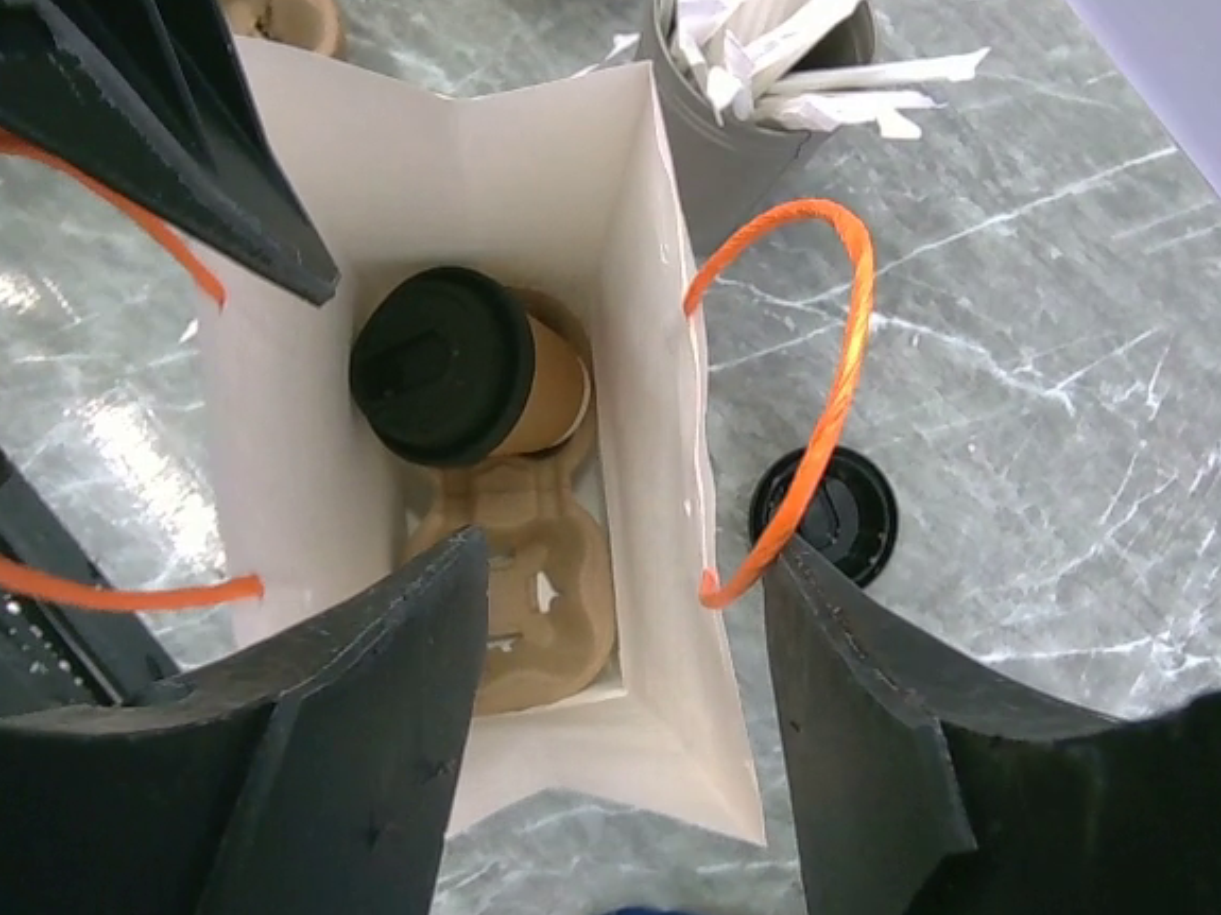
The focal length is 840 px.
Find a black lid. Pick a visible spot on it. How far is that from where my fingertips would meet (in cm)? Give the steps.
Where the fingertips would meet: at (625, 547), depth ≈ 14.9 cm
Black lid: at (442, 357), depth ≈ 35.6 cm
Ahead = object depth - fingertip depth = 35.6 - 14.9 = 20.7 cm
Right of the fingertips ≈ -8.5 cm
Down from the fingertips ≈ -5.5 cm
Total distance = √(ahead² + right² + down²) = √(20.7² + (-8.5)² + (-5.5)²) = 23.0 cm
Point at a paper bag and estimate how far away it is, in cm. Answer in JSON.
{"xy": [538, 187], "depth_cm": 29.9}
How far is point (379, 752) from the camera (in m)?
0.092
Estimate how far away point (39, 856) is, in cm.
4.7
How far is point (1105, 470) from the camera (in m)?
0.547
